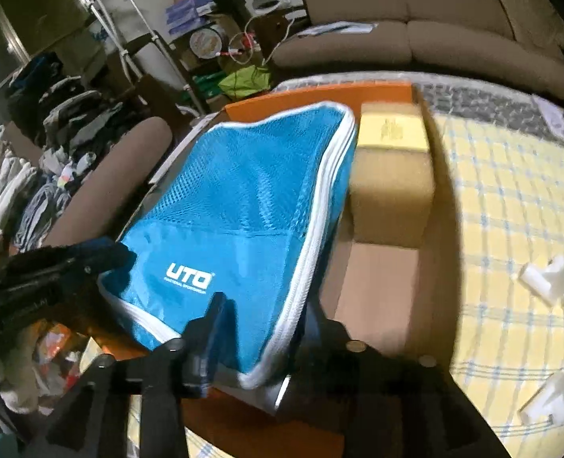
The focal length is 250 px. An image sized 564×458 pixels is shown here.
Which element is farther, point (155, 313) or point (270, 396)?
point (155, 313)

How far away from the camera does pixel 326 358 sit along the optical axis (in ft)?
0.238

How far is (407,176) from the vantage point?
0.142 meters

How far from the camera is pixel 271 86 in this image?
1.126m

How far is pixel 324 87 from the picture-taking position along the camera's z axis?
221 mm

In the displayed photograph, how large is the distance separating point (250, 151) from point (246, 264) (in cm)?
10.6

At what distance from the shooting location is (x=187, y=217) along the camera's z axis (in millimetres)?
168

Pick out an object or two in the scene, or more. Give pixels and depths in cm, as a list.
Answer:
- box [311, 90]: 22.8 cm
- yellow-topped carton [392, 158]: 15.3 cm

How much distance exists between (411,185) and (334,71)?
92.4 centimetres

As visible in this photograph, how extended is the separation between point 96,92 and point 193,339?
1.086m

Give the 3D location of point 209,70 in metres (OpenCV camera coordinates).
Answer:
(-0.458, -1.053, 1.322)

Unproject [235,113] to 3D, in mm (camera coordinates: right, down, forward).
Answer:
(-57, -147, 282)

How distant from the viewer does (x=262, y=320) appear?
0.341 ft

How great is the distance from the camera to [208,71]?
133.2 cm

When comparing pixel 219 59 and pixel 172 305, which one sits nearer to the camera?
pixel 172 305

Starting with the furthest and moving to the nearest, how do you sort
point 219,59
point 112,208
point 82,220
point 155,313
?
point 219,59 → point 112,208 → point 82,220 → point 155,313

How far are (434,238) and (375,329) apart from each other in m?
0.078

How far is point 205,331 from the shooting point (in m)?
0.084
